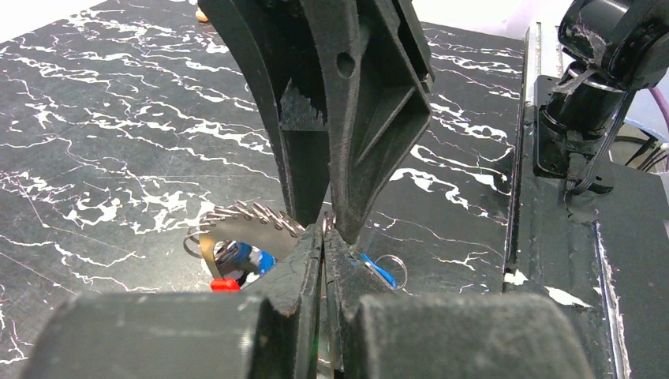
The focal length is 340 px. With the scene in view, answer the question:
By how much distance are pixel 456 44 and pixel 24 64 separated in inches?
24.01

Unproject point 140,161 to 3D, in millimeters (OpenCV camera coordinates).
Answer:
(-182, -31, 329)

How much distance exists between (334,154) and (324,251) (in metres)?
0.040

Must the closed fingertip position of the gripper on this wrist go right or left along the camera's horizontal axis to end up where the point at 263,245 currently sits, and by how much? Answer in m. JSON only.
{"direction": "left", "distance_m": 0.028}

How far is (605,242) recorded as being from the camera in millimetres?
278

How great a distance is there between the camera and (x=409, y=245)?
0.895 ft

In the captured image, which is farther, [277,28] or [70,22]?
[70,22]

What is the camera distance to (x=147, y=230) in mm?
276

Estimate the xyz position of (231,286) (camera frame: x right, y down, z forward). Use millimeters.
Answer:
(-54, 52, 190)

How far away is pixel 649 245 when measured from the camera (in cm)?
27.8

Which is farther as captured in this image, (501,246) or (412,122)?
(501,246)

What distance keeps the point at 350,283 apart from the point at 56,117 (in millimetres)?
436

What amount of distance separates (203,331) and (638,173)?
1.464ft

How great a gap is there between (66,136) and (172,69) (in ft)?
0.523

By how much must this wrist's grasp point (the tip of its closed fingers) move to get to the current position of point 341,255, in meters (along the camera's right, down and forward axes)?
(0.006, 0.002, -0.043)

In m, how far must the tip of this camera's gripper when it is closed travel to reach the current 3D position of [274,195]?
0.163

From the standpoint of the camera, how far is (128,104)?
393 mm

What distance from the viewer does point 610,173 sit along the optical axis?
0.330 m

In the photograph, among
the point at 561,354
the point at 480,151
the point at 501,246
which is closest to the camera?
the point at 561,354

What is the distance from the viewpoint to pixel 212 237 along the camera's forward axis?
17.1cm

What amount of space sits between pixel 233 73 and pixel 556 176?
392 mm

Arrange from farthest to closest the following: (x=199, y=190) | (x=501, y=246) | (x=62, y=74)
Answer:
(x=62, y=74) > (x=199, y=190) > (x=501, y=246)

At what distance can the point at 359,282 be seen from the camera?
3.31 inches

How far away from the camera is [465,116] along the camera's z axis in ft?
1.297

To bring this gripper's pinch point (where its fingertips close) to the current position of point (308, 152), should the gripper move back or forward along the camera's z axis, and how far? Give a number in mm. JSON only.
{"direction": "forward", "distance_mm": 30}

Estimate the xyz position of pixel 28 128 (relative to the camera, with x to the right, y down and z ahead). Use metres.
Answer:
(-0.320, -0.069, 0.360)

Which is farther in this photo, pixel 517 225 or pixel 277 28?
pixel 517 225
